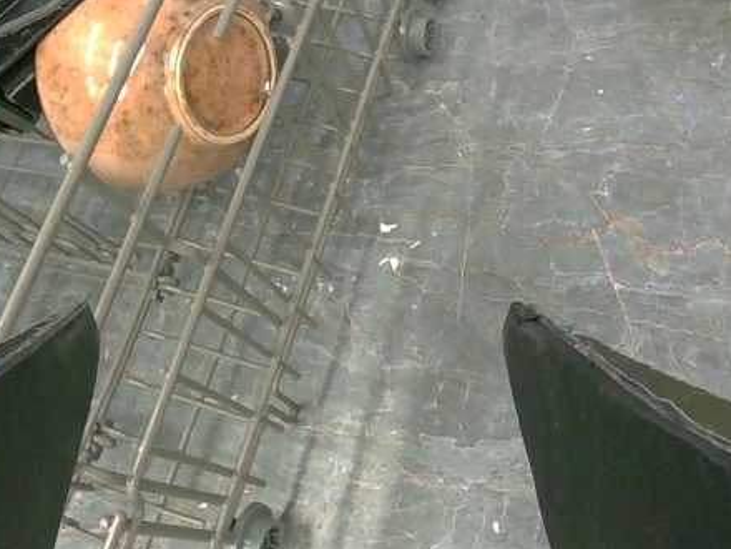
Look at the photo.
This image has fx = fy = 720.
Along the viewing direction, how far away is the spot at (231, 494)? In m, please. -> 0.353
With the spot at (537, 330) as zero, what's the depth of the spot at (613, 220)? In m, please. -> 0.285
Okay, the spot at (45, 103) versus the spot at (216, 481): which one's closer to the camera? -> spot at (45, 103)
Distance of the spot at (45, 103) relative to the spot at (613, 220)? In m, please. -> 0.309
If I'm looking through this camera, how far away is the spot at (490, 90)? In m, please. -> 0.470
Tell me the distance between the camera and the spot at (572, 72). In m, please. -> 0.458
